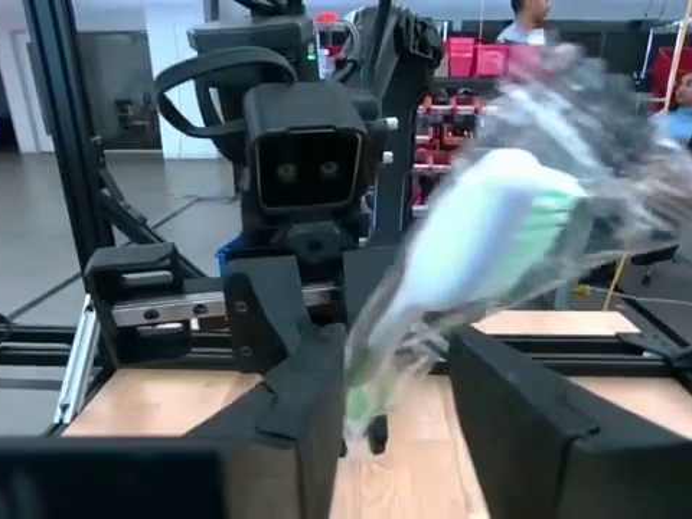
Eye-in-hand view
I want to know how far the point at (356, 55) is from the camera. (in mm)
407 millimetres
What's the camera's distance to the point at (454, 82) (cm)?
211.0 centimetres
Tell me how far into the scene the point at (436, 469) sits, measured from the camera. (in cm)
45.1 centimetres
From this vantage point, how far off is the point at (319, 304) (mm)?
212 millimetres
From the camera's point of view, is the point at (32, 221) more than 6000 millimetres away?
no
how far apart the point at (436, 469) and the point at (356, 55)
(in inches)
15.5 inches
